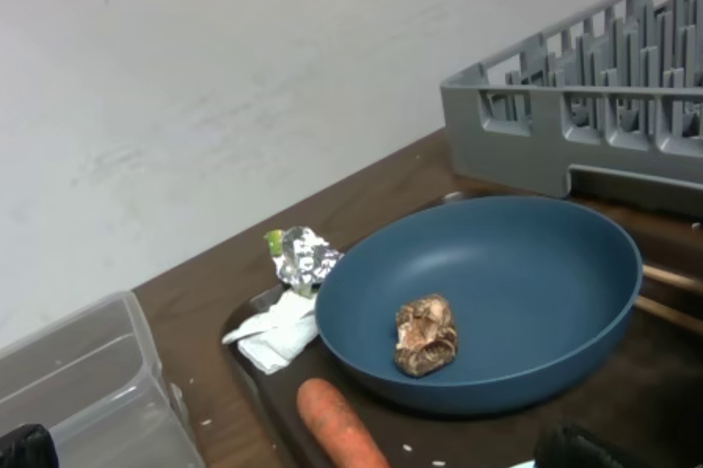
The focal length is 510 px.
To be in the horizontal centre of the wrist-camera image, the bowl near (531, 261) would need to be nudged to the left.
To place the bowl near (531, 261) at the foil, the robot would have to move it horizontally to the left in the image.
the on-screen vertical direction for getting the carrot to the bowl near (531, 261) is up
